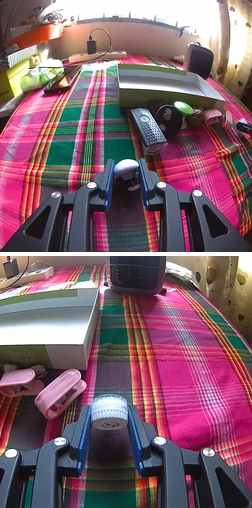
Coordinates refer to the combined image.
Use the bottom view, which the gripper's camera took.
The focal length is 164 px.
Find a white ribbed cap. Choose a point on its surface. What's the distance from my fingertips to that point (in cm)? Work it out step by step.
Where the fingertips would meet: pixel (108, 414), depth: about 12.9 cm
White ribbed cap: pixel (109, 410), depth: about 10.6 cm
Ahead = object depth - fingertip depth = 10.6 - 12.9 = -2.3 cm
Right of the fingertips: about 0.0 cm
Down from the fingertips: about -0.9 cm
Straight-line distance = sqrt(ahead^2 + right^2 + down^2) = sqrt((-2.3)^2 + 0.0^2 + (-0.9)^2) = 2.5 cm
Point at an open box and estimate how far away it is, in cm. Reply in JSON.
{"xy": [45, 353], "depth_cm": 15.5}
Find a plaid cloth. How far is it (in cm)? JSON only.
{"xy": [188, 363], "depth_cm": 17.6}
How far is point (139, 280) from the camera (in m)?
0.27
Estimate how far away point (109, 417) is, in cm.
10.4
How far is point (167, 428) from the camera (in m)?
0.13
